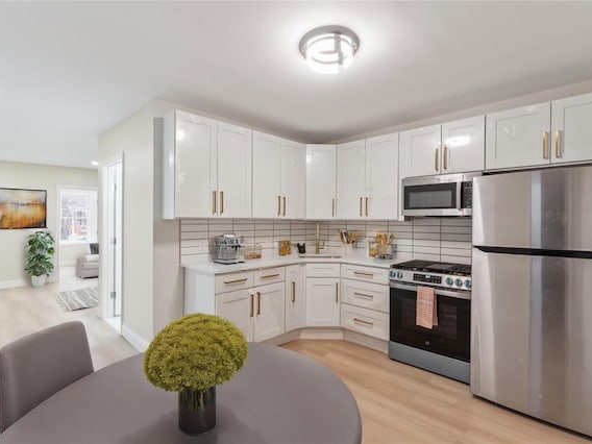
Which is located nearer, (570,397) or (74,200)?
(570,397)

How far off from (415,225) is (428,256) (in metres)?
0.37

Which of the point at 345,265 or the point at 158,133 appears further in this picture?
the point at 345,265

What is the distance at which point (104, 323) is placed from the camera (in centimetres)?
415

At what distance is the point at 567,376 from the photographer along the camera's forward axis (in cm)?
207

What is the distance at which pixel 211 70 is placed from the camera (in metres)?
2.42

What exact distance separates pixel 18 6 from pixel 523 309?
3.62 metres

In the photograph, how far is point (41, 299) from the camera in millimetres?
5333

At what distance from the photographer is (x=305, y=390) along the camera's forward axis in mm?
1075

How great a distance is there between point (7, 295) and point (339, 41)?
6.82 m

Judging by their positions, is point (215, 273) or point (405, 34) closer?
point (405, 34)

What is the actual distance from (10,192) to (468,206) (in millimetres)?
7702

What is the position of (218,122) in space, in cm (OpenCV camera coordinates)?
(-75, -96, 307)

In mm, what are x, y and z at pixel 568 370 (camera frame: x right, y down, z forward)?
(1777, 968, 2062)

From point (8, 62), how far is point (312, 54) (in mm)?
2225

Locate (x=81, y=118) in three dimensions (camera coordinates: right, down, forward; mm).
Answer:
(-2406, -1165, 3592)

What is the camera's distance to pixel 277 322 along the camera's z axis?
11.0 ft

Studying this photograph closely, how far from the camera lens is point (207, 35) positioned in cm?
197

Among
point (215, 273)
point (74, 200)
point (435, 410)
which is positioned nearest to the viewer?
point (435, 410)

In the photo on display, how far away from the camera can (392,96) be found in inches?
114

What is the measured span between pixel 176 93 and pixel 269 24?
54.4 inches

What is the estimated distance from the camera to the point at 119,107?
3.24 meters

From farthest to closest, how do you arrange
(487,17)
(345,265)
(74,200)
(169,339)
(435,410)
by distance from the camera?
(74,200)
(345,265)
(435,410)
(487,17)
(169,339)
